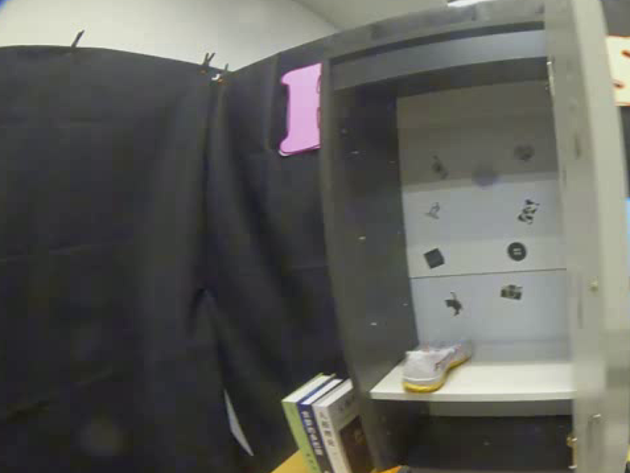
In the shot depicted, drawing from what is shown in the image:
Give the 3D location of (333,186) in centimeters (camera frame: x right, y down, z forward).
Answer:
(2.5, -8.3, 65.4)

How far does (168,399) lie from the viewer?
41.40 inches

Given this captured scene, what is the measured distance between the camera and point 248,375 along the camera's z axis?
1.18 m

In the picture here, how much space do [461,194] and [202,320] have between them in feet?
2.63

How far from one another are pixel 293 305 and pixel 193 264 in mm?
333

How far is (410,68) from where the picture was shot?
573mm

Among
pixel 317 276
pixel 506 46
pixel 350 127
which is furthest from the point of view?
pixel 317 276

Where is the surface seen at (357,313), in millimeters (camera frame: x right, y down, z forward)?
(64, 135, 660)

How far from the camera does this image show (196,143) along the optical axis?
125.3cm

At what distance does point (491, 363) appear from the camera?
0.65 metres

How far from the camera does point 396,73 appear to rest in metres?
0.59

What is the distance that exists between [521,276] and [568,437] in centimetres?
36.7

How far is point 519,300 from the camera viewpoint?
2.460ft

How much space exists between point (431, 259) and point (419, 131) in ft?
1.01

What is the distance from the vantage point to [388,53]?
0.59m

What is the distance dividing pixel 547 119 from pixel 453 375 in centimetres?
57.3

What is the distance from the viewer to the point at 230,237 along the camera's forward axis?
1.19 m

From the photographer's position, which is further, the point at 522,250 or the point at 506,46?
the point at 522,250

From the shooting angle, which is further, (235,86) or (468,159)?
(235,86)

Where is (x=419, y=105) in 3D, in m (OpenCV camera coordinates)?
(0.193, -0.320, 0.868)

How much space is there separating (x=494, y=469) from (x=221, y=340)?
85.0 centimetres

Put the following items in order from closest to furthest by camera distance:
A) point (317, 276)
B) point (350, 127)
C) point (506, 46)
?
point (506, 46), point (350, 127), point (317, 276)

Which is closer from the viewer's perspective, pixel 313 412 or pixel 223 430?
pixel 313 412
